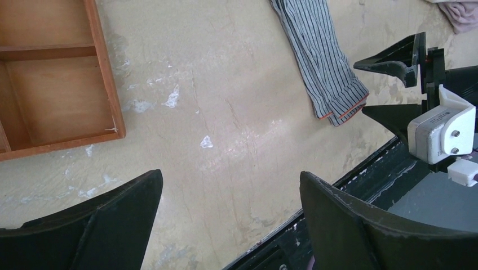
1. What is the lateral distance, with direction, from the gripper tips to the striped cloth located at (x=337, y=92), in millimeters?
161 mm to the right
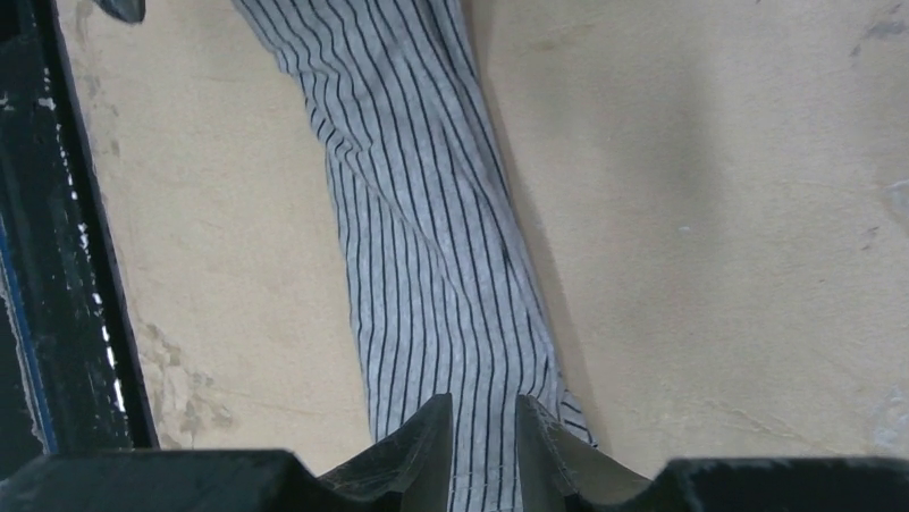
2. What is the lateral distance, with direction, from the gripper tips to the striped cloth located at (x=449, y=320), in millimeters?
13 mm to the left
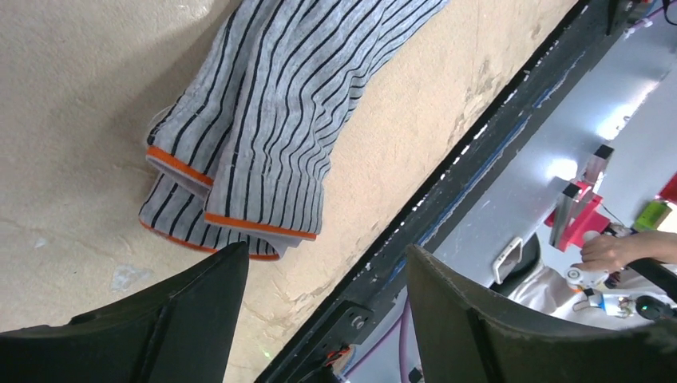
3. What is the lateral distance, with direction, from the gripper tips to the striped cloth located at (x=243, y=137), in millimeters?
27 mm to the left
